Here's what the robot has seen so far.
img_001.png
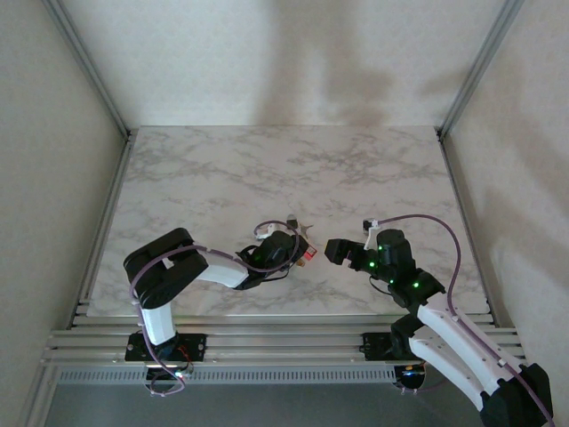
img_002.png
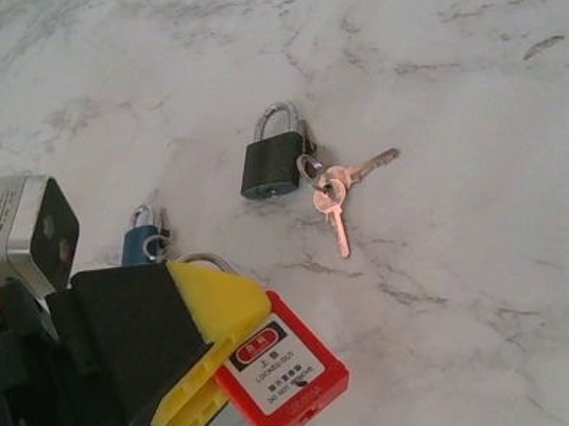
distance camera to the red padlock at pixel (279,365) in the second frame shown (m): 0.205
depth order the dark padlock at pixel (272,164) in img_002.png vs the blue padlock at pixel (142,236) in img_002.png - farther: blue padlock
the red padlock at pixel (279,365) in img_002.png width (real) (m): 0.039
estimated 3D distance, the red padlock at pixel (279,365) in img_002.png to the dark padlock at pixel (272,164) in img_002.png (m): 0.113
